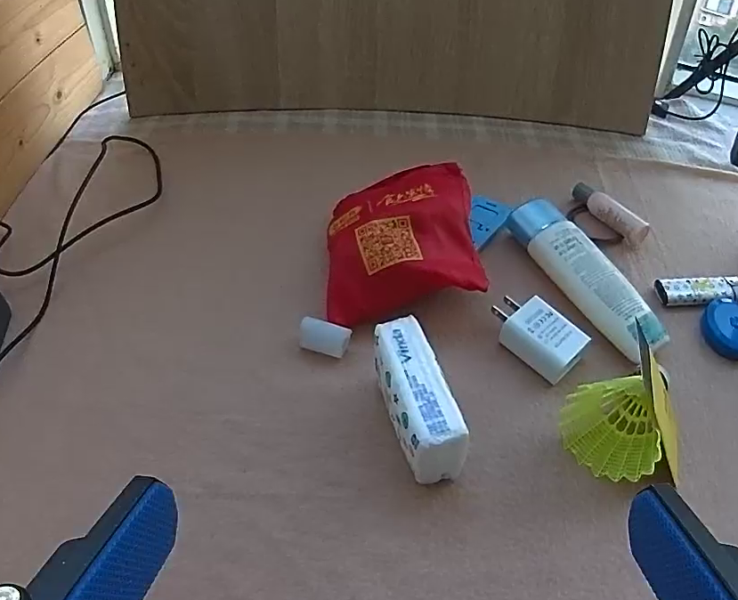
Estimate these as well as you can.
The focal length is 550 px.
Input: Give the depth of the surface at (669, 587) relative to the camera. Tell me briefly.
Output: About 8.1 cm from the camera.
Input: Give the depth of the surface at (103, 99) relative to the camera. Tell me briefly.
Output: About 56.8 cm from the camera.
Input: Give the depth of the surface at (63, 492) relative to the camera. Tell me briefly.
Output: About 27.3 cm from the camera.
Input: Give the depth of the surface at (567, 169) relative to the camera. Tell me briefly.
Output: About 45.8 cm from the camera.
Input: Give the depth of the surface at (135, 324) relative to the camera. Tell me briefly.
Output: About 35.3 cm from the camera.
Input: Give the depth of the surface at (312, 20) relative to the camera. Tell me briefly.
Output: About 46.6 cm from the camera.
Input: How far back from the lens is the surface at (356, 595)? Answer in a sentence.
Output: The camera is 24.2 cm from the surface at (356, 595).
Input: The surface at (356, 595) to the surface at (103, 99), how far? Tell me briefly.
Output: approx 59.2 cm
